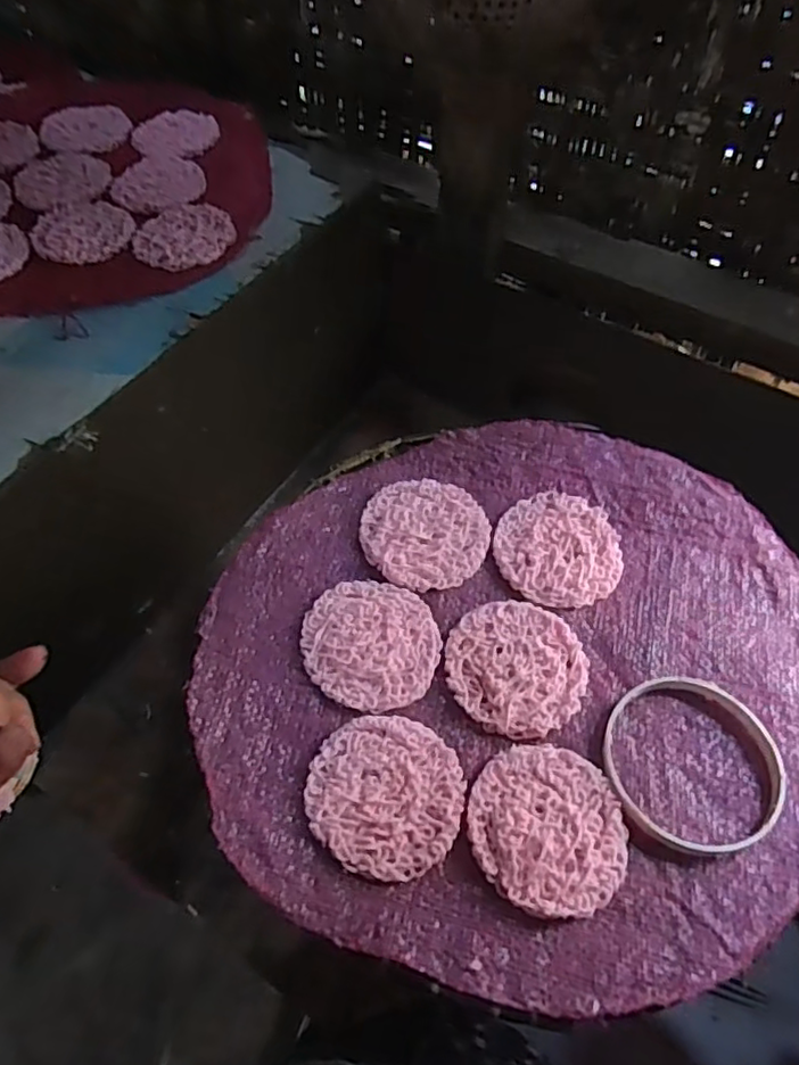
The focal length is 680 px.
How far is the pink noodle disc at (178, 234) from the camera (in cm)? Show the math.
Edges: (132, 250), (235, 227)
Real size ≈ 8.7 cm
Size in pixels = √((235 − 132)² + (250 − 227)²) = 106 px
Distance from the camera = focal length × real size / size in pixels = 680 × 8.7 / 106 = 55.8 cm
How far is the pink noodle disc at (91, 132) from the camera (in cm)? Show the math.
Edges: (39, 129), (131, 129)
Real size ≈ 8.8 cm
Size in pixels = 131 − 39 = 92 px
Distance from the camera = focal length × real size / size in pixels = 680 × 8.8 / 92 = 65.0 cm
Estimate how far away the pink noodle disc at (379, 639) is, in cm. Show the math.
Edges: (299, 644), (442, 644)
Real size ≈ 8.4 cm
Size in pixels = 442 − 299 = 143 px
Distance from the camera = focal length × real size / size in pixels = 680 × 8.4 / 143 = 39.9 cm
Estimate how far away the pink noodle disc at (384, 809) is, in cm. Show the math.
Edges: (384, 715), (384, 883)
Real size ≈ 8.7 cm
Size in pixels = 883 − 715 = 168 px
Distance from the camera = focal length × real size / size in pixels = 680 × 8.7 / 168 = 35.2 cm
